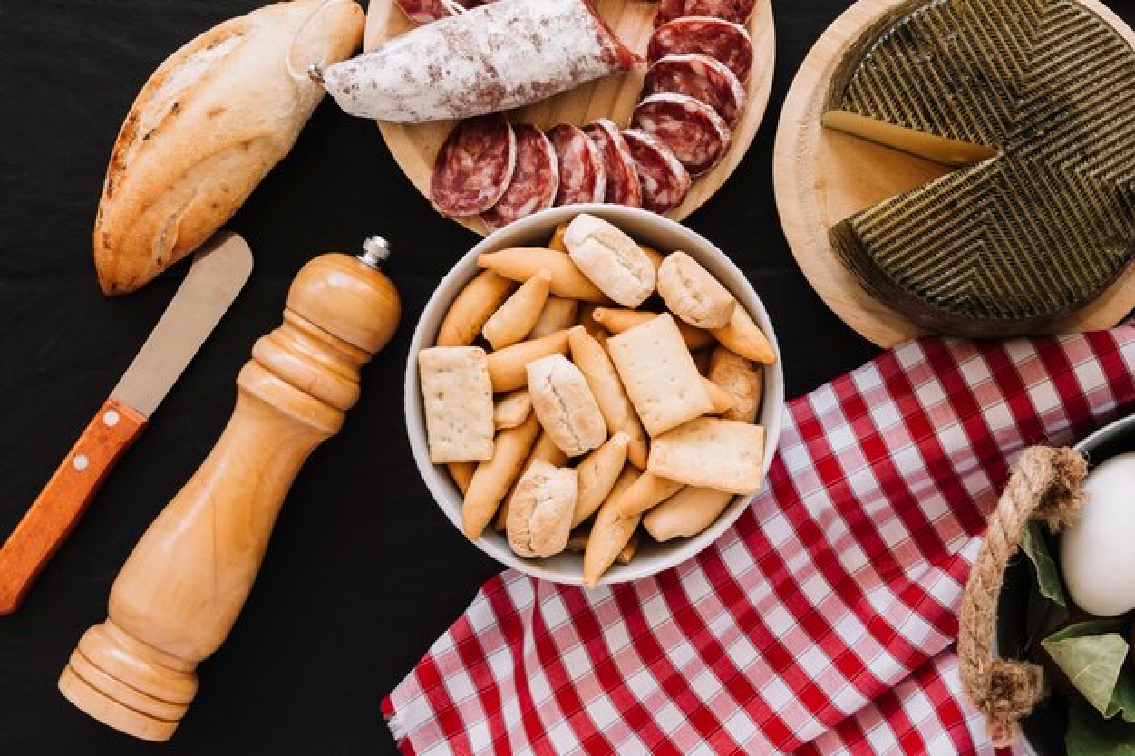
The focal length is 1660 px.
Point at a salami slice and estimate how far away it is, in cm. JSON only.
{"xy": [526, 180], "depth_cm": 68.9}
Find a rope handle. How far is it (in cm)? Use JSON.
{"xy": [979, 599], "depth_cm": 59.0}
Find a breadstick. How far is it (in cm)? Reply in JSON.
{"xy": [610, 394], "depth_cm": 63.7}
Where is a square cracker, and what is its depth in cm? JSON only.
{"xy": [659, 374], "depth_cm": 62.6}
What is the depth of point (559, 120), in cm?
70.8
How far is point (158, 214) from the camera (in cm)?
69.3
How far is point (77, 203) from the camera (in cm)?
73.3
